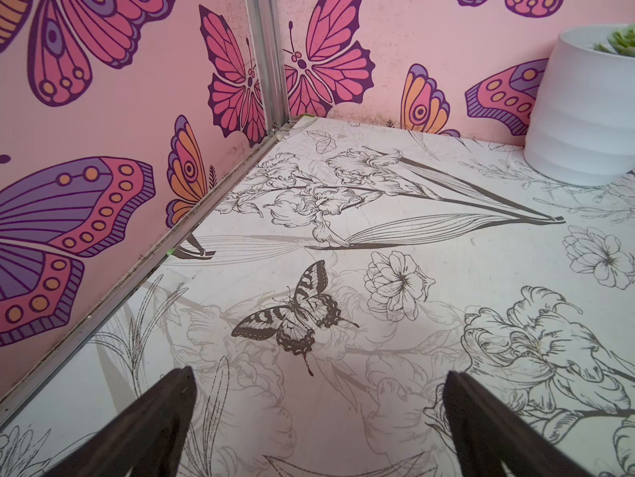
(1) Is the gripper going to be short of the white ribbed pot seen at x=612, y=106 even after moving 300 mm in the direction it points? Write 1 for yes and 0 for no.
Solution: 0
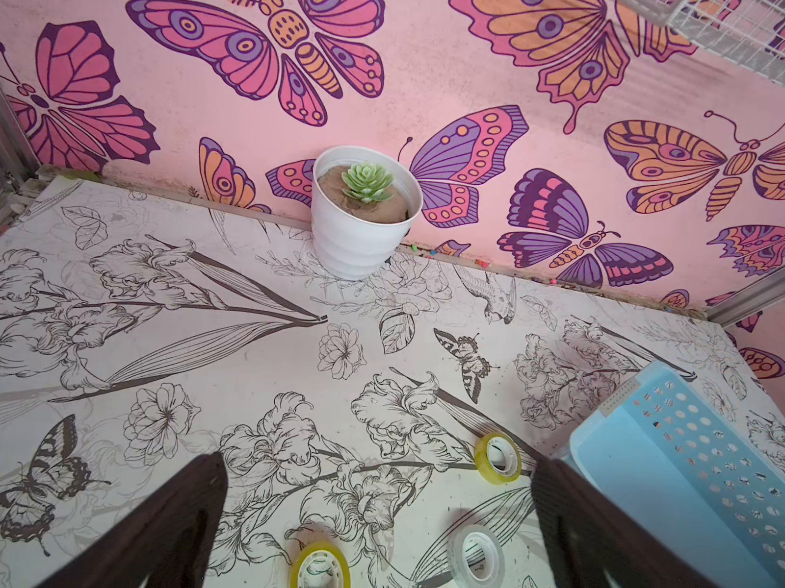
(2) Is the gripper going to be short of the yellow tape roll seen at x=499, y=442 even after moving 360 mm in the direction it points? Write 1 for yes and 0 for no.
Solution: 0
